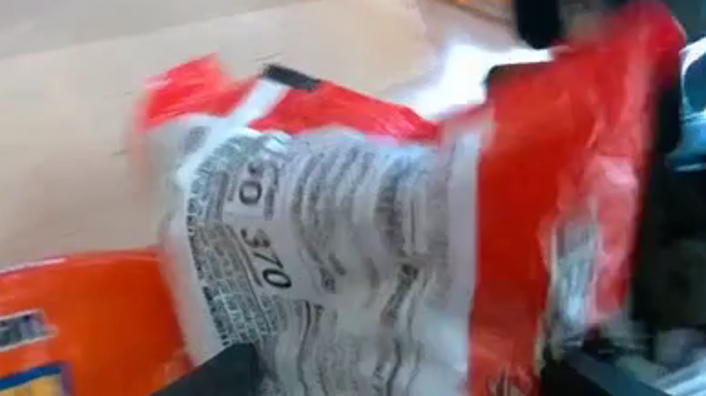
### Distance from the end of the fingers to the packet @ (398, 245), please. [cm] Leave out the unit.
2.7

